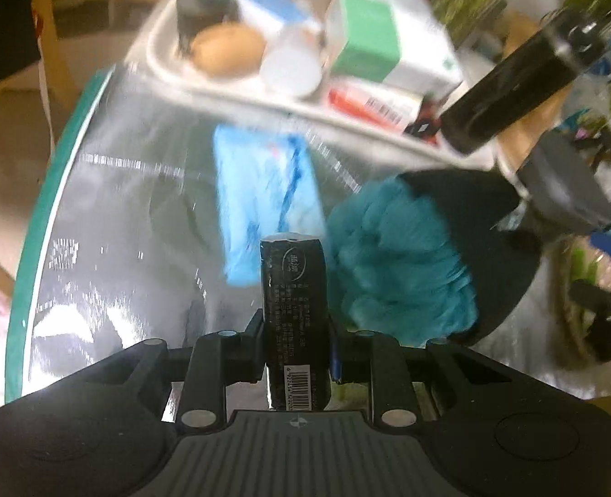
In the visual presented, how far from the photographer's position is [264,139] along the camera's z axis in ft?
0.888

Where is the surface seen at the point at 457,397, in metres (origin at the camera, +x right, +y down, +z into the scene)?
(0.034, 0.033, 0.065)

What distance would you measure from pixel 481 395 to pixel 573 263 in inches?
19.58

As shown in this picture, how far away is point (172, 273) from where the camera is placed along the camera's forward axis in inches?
8.70

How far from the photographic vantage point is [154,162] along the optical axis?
0.239m

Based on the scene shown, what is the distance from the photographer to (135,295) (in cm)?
20.7

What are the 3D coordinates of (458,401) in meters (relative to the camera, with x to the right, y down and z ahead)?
(0.034, 0.034, 0.063)

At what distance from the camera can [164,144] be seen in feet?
0.810

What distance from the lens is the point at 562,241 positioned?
0.430 meters

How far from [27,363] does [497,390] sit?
0.254 metres

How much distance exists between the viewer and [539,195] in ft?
1.215

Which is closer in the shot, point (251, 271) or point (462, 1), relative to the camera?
point (251, 271)

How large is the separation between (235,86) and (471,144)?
0.285 meters

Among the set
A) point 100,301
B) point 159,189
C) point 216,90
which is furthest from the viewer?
point 216,90

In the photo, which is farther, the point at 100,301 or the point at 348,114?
the point at 348,114

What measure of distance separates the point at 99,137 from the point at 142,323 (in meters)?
0.154

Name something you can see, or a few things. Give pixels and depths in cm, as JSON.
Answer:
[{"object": "blue tissue pack", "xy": [264, 200], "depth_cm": 24.8}, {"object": "shiny table", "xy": [118, 210], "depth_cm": 21.8}, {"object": "teal puff", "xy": [396, 264], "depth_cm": 19.9}, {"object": "black hat", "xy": [496, 246], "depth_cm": 18.5}, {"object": "small black packet", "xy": [294, 319], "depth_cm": 12.2}]

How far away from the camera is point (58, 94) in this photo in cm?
47.4
